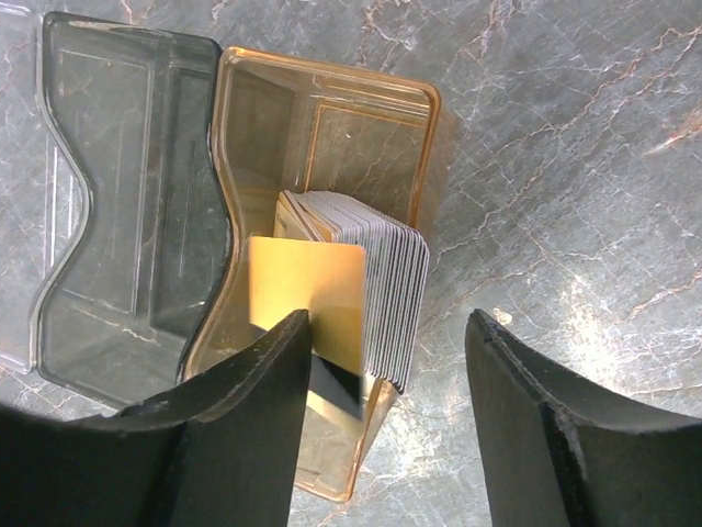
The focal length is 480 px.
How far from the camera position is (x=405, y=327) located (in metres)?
0.161

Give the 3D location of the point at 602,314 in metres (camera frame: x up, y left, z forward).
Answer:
(-0.022, -0.111, 0.199)

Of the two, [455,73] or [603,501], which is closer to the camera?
[603,501]

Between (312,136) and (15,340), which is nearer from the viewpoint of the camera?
(312,136)

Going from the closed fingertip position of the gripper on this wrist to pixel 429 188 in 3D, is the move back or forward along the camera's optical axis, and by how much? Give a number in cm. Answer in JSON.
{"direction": "forward", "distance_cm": 6.7}

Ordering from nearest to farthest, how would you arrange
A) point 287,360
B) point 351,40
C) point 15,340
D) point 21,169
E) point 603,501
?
point 603,501
point 287,360
point 351,40
point 21,169
point 15,340

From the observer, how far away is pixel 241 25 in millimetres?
235

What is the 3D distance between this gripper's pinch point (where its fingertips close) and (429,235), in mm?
82

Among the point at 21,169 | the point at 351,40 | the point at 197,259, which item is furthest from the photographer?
the point at 21,169

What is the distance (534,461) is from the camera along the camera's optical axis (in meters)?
0.076

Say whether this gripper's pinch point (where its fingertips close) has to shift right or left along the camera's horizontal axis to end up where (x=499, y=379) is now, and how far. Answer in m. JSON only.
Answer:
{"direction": "right", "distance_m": 0.020}

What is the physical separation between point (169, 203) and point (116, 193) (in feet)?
0.119

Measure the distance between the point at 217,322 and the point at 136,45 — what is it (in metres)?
0.152

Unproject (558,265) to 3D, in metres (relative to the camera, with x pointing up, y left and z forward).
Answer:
(-0.001, -0.092, 0.202)

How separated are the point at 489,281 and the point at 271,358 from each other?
137mm

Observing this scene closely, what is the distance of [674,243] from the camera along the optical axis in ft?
0.602

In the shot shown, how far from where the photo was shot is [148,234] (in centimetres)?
27.9

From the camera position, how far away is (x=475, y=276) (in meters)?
0.216

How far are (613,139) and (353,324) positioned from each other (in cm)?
13.3

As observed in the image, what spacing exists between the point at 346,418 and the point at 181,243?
163mm

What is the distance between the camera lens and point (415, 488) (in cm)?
24.9

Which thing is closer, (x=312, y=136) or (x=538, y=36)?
(x=538, y=36)

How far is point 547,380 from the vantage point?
86 millimetres

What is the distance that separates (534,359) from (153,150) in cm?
23.8

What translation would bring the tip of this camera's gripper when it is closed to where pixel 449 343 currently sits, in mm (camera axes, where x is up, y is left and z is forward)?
(-21, -36, 78)

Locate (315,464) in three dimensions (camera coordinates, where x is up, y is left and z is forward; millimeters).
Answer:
(-83, 14, 198)

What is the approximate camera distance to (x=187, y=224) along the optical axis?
0.881 feet
